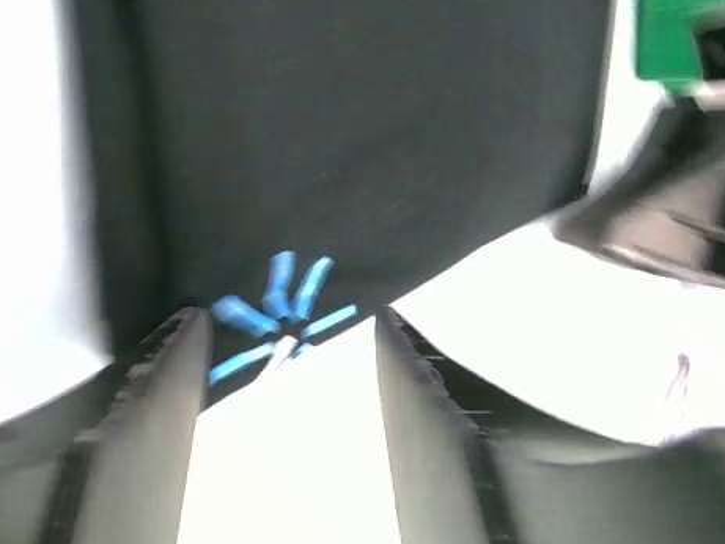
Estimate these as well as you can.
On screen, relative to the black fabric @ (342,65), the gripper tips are lower.
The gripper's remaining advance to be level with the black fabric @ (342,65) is 7 centimeters.
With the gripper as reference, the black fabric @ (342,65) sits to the right.
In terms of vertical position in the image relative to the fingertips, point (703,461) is further down.
